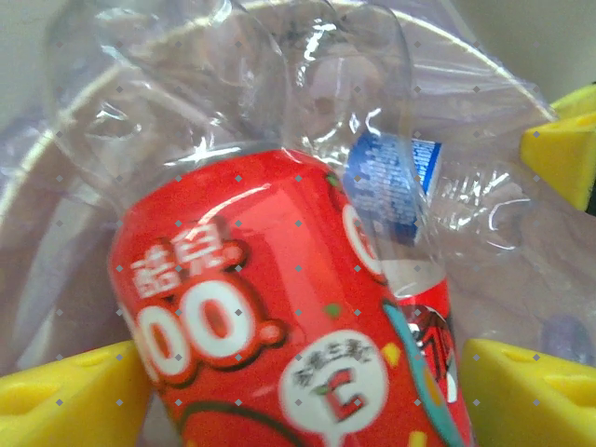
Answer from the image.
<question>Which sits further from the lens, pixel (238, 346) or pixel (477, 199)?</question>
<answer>Pixel (477, 199)</answer>
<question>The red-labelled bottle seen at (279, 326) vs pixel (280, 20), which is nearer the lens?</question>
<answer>The red-labelled bottle seen at (279, 326)</answer>
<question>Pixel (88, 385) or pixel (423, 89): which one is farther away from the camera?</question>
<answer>Pixel (423, 89)</answer>
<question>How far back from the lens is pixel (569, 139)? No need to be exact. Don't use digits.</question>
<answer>Fifteen centimetres</answer>
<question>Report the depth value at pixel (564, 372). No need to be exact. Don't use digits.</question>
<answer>Seven centimetres</answer>
